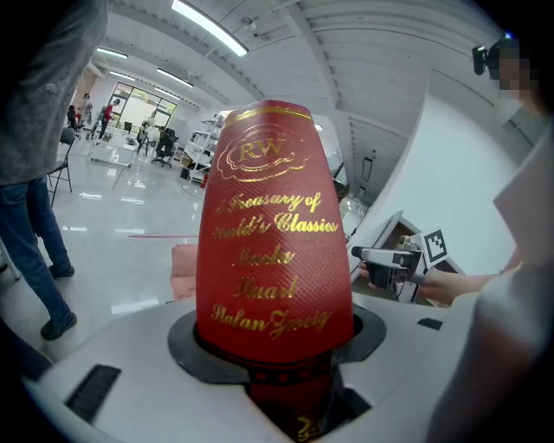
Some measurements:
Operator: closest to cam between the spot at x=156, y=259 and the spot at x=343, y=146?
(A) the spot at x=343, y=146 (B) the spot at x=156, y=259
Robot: (B)
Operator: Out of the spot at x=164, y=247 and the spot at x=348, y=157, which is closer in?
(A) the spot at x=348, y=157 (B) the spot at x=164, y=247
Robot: (B)
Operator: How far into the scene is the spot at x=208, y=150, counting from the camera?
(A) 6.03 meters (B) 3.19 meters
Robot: (B)
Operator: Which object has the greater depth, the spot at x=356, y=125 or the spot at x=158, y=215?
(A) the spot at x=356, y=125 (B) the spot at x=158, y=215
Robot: (A)
